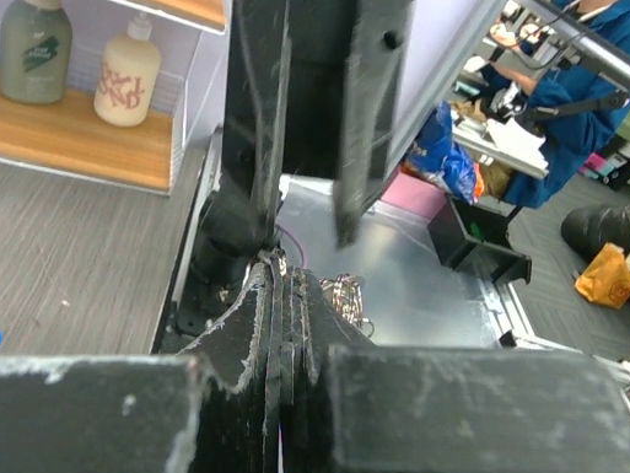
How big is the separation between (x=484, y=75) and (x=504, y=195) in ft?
1.71

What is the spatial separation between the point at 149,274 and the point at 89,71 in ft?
1.16

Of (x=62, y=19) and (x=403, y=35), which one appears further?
(x=62, y=19)

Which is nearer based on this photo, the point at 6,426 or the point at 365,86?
the point at 6,426

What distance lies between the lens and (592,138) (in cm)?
133.7

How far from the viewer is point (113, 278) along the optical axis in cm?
53.4

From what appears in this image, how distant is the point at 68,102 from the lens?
685mm

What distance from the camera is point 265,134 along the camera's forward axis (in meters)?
0.16

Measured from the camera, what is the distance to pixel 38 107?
649 mm

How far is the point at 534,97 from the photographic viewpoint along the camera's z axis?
1.34m

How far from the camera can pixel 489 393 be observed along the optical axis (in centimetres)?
3.4

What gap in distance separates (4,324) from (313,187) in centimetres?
52.5

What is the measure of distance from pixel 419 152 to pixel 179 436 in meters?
0.82

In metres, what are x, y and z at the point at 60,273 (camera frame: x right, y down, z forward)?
(-0.274, 0.040, 0.507)

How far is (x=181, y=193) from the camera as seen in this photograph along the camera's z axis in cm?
67.9

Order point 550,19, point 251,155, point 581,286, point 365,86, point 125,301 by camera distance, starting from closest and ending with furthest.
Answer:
point 365,86
point 251,155
point 125,301
point 550,19
point 581,286

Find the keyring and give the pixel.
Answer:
(342,291)

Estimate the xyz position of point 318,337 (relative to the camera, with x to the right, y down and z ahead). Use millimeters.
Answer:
(1, 18, 88)

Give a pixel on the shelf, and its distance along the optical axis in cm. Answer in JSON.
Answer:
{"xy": [49, 136], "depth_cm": 62.1}
